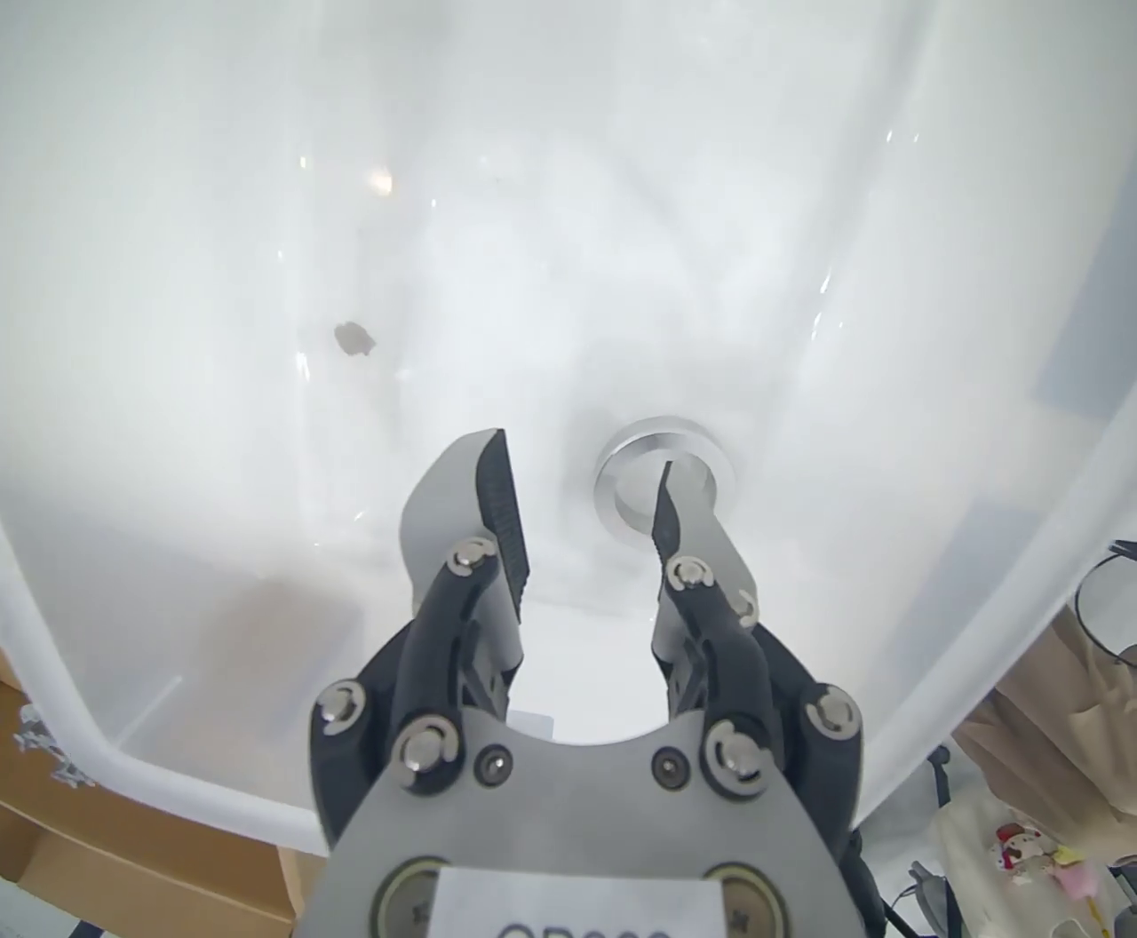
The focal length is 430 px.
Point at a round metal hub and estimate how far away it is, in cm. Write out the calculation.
Position in the image: (629, 467)
Endpoints: (595, 507), (719, 445)
Size in the image = √((719 - 595)² + (507 - 445)²) = 139 px
Physical size ≈ 5.0 cm
Distance = focal length · physical size / size in the image = 430 · 5.0 / 139 = 15.5 cm
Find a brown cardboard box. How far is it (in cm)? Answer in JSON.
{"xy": [199, 887], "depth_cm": 23.0}
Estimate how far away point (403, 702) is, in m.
0.07
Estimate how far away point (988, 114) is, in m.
0.10
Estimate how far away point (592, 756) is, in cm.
6.2
